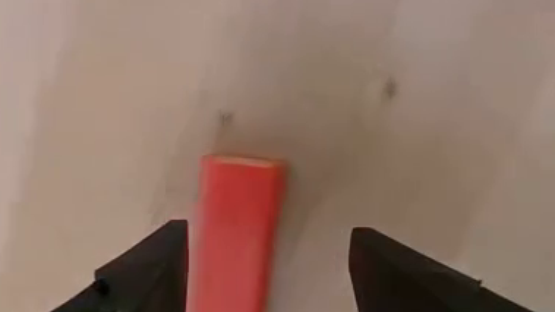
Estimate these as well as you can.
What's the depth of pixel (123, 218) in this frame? 15.8 centimetres
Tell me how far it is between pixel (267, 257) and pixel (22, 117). 9.6 centimetres
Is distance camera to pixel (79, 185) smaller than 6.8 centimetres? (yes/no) No
